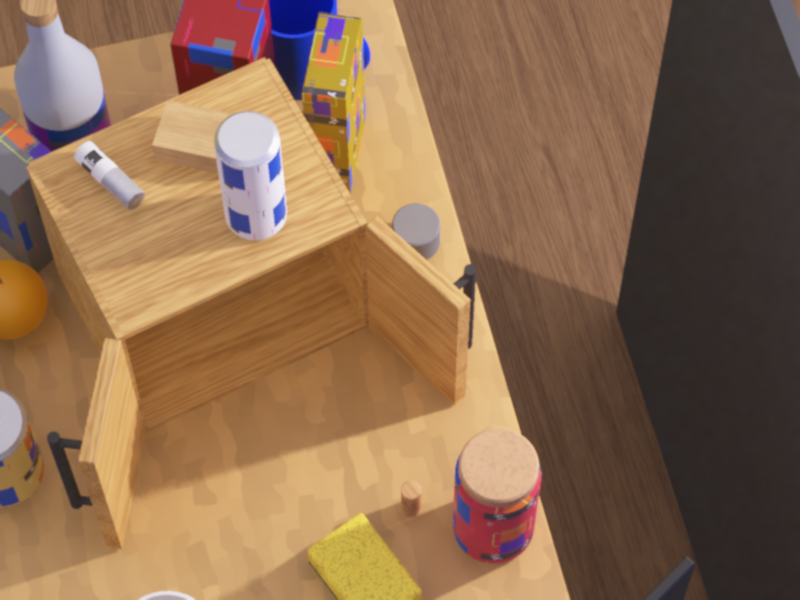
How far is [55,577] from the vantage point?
6.712ft

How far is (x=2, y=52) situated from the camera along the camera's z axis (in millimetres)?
3393

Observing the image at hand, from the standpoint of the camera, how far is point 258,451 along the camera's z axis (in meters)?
2.099

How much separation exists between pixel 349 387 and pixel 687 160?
645 millimetres

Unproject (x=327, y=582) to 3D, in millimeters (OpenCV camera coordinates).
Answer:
(-64, 250, 2026)

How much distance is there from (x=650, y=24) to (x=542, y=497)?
77.5 cm

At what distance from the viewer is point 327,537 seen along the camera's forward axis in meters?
2.028

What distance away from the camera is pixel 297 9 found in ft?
7.427

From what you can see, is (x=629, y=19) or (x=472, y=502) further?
(x=629, y=19)

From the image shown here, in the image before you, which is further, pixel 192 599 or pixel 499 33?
pixel 499 33

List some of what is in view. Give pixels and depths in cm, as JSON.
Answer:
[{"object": "cylinder", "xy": [418, 228], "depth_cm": 216.0}, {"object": "bottle", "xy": [57, 81], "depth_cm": 202.7}]

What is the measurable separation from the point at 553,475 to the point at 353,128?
104.2 cm

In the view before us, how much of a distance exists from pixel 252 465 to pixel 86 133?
33.9cm

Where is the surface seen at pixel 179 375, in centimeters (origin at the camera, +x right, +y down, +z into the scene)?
(-20.4, 7.0, 212.7)

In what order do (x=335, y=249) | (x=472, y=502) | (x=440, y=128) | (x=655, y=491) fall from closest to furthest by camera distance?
1. (x=472, y=502)
2. (x=335, y=249)
3. (x=655, y=491)
4. (x=440, y=128)

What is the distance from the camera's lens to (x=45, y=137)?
2095 millimetres

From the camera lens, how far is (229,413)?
211.6 centimetres

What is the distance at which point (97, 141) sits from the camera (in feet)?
6.600
